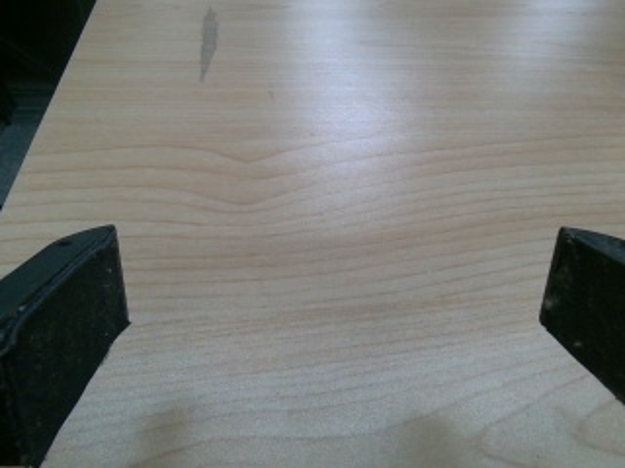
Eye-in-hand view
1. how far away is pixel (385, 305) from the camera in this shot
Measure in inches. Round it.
6 inches
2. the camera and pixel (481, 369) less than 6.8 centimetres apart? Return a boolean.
false
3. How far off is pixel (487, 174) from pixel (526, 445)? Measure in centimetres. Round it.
12 centimetres
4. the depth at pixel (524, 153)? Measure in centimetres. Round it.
22 centimetres
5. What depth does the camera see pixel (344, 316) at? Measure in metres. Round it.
0.15 metres
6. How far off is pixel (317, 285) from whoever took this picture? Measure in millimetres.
158 millimetres
